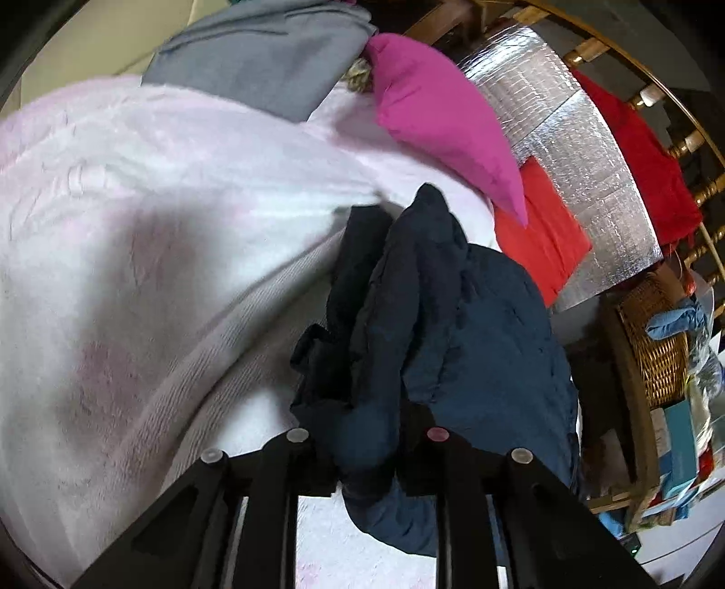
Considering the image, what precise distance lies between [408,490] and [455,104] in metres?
0.467

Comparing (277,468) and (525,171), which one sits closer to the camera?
(277,468)

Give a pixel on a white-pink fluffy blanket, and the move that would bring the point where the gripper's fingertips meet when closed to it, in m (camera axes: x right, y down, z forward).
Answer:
[159,204], offset (-0.143, -0.109, 0.017)

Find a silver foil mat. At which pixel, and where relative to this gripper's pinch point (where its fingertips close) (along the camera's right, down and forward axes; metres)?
[567, 136], offset (0.693, -0.618, 0.473)

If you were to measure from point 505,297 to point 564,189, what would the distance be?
851mm

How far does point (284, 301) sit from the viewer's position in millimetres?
173

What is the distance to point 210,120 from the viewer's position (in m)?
0.222

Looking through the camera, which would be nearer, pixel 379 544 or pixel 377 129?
pixel 379 544

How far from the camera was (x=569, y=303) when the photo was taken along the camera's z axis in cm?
91.7

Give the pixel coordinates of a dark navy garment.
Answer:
(453, 317)

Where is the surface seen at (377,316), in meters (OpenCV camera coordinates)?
(0.007, 0.003, 0.130)

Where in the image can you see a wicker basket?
(657, 345)

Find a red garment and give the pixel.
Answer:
[635,159]

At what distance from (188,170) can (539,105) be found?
3.290 feet

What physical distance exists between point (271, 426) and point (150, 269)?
0.384 feet

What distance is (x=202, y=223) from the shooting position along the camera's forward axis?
16.3cm

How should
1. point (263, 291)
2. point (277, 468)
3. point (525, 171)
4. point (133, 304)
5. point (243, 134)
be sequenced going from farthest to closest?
1. point (525, 171)
2. point (243, 134)
3. point (263, 291)
4. point (133, 304)
5. point (277, 468)

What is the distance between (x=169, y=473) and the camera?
0.092 meters

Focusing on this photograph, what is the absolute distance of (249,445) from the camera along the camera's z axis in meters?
0.119

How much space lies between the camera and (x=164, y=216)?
0.484ft

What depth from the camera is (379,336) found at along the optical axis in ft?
0.406

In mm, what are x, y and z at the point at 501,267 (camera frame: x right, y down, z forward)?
(145, -43, 259)
